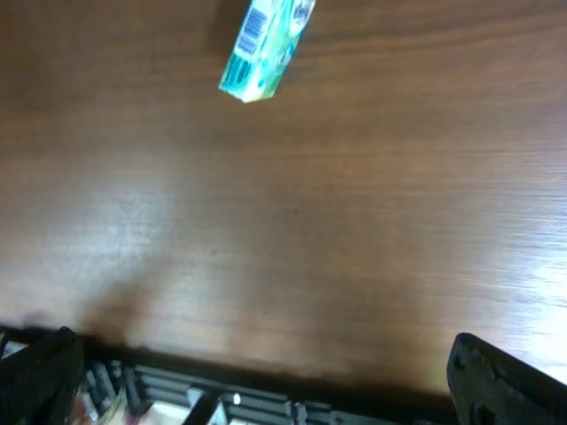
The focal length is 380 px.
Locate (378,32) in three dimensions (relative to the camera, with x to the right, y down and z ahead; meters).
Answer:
(0.065, -0.124, 0.266)

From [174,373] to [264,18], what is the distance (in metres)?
0.406

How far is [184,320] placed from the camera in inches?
17.35

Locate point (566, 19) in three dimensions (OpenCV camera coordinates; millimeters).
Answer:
(166, -114, 233)

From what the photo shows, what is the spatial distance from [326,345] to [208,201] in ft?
0.608

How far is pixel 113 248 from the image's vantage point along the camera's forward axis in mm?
435

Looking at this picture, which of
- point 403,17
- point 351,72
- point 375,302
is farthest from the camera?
point 375,302

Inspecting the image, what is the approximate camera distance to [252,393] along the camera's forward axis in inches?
16.79

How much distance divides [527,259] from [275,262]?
8.03 inches

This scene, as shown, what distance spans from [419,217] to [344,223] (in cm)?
6.0

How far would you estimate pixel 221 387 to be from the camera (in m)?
0.438

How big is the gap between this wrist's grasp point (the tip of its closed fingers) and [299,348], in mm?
324

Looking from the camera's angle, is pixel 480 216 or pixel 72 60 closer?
pixel 480 216

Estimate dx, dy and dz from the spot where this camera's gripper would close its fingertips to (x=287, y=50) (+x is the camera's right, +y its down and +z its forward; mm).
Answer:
(8, -150, 176)

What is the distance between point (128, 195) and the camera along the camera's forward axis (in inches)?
15.61

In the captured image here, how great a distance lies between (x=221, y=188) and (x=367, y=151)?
0.137 metres

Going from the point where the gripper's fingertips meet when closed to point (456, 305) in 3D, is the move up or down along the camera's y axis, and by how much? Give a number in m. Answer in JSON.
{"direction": "down", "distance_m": 0.042}

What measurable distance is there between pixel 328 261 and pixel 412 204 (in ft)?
0.294

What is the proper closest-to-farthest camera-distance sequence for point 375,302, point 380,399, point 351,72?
point 351,72, point 375,302, point 380,399

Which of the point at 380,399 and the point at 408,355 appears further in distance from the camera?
the point at 380,399

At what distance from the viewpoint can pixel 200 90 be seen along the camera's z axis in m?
0.325

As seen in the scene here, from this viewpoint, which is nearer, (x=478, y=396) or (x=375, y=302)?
(x=478, y=396)

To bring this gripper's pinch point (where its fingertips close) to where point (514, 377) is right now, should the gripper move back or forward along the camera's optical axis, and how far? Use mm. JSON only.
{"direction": "back", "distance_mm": 21}

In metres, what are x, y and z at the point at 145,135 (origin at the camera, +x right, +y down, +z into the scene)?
(-0.132, -0.074, 0.361)

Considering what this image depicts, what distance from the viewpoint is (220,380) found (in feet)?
1.451

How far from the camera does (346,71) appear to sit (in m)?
0.282

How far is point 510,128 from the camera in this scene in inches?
10.37
